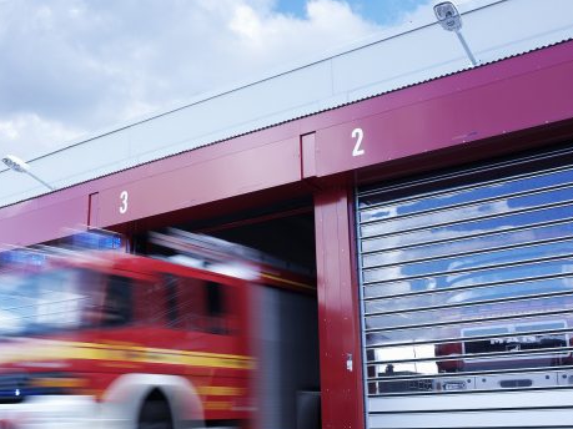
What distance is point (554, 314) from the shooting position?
8.94 metres

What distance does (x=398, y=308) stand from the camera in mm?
9963

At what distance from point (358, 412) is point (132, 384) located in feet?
10.8

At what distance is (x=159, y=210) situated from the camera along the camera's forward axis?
1177cm

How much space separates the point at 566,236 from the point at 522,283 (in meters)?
0.79

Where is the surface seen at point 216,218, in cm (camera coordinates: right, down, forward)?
(-129, 8, 1280)

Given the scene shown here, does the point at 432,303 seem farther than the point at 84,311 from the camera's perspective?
Yes

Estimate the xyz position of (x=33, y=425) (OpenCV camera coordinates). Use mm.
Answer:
(-2723, 2276, 7276)

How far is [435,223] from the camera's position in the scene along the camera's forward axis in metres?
10.1

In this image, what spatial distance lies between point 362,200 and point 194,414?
4042 mm

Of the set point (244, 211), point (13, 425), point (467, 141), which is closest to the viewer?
point (13, 425)

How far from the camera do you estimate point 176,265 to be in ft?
30.5

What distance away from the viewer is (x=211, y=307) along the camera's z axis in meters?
9.66

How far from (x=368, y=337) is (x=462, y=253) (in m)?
1.75

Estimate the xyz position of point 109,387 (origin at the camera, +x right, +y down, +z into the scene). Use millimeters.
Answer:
(-1988, 1941, 7671)

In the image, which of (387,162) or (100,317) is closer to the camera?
(100,317)

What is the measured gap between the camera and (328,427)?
9741 millimetres

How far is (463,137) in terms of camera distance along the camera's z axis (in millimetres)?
9270

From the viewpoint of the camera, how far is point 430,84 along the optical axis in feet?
31.8

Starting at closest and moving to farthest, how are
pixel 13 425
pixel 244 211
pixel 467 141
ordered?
pixel 13 425
pixel 467 141
pixel 244 211

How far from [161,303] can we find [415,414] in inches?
147

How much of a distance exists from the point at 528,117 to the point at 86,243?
5658 millimetres

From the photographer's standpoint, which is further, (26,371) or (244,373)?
(244,373)
